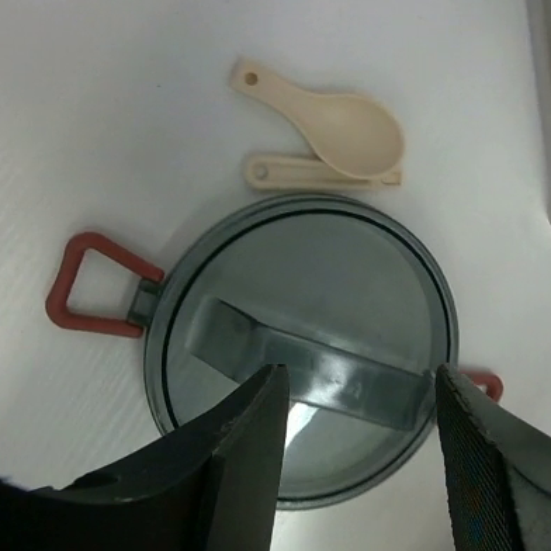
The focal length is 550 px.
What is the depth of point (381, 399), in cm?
21.7
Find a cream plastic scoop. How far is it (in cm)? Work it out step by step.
Position in the image: (352, 131)
Edge pixels: (234, 75), (401, 158)
Size in the image = sqrt((401 - 234)^2 + (158 - 75)^2) = 186 px
Actual size ≈ 7.8 cm
Distance = focal length * actual size / size in the image = 550 * 7.8 / 186 = 23.1 cm
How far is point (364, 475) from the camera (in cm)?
26.1
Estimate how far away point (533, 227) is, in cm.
28.8
